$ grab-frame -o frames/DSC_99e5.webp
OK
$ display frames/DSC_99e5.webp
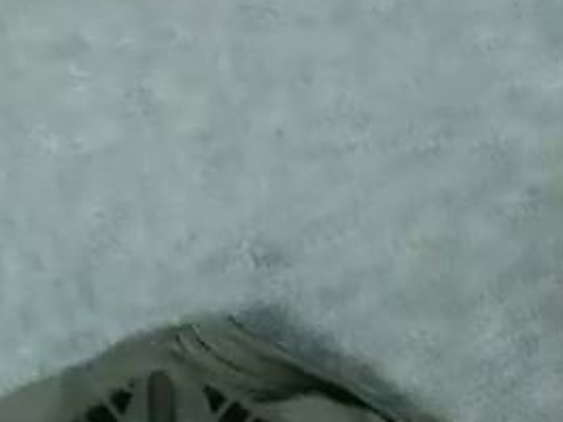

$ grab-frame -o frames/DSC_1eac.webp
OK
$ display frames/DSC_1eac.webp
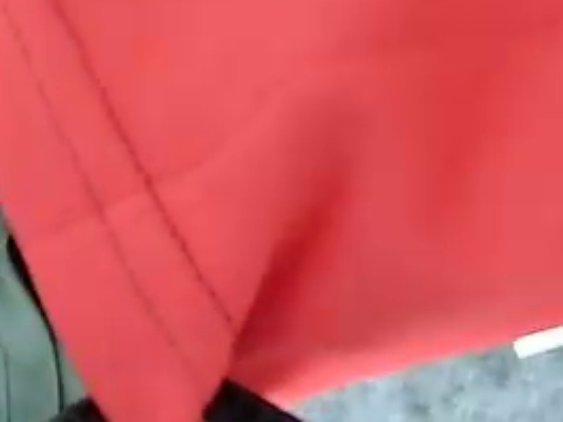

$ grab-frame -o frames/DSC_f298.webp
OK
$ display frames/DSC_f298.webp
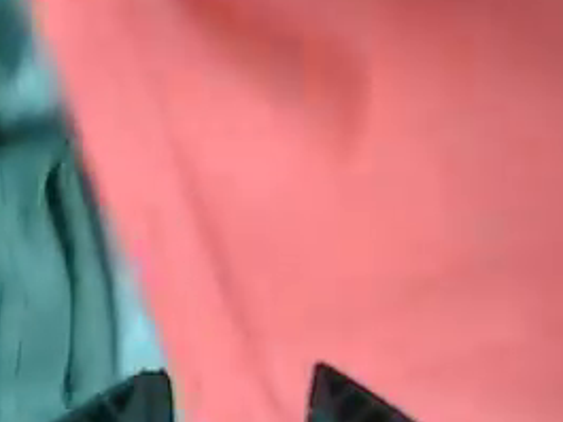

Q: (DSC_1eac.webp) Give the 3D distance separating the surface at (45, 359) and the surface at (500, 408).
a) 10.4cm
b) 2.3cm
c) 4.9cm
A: a)
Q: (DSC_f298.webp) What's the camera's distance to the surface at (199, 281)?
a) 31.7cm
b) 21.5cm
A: b)
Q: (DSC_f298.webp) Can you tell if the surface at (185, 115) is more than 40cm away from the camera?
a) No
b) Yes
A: a)
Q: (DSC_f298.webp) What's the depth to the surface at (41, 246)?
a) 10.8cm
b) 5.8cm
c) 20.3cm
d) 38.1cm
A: c)
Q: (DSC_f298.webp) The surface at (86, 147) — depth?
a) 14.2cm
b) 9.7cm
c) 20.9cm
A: c)
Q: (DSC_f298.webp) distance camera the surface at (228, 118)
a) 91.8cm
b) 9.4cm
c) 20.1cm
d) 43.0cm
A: c)
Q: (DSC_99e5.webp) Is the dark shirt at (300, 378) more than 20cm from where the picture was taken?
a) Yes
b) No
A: a)
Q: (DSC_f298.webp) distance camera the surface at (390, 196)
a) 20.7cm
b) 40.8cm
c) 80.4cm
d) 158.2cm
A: a)
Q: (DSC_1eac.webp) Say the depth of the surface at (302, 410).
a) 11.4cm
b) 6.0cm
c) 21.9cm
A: c)
